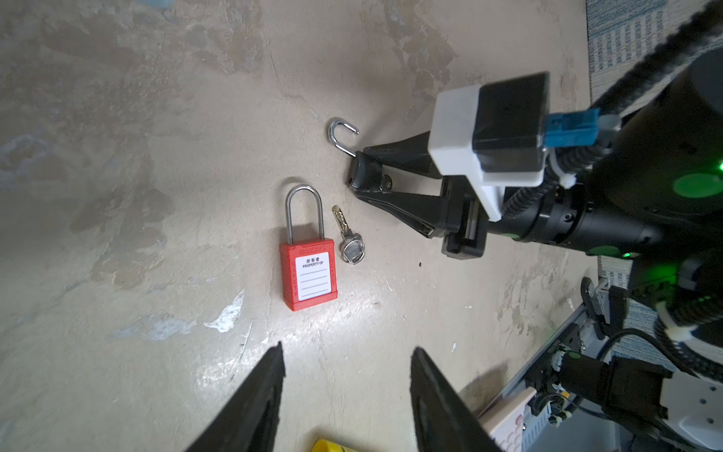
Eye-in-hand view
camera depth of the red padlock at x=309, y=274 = 7.5 inches
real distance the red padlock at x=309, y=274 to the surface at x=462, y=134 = 5.3 inches
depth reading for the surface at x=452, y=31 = 11.8 inches
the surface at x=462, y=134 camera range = 4.3 inches
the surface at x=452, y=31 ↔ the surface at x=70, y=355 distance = 16.7 inches
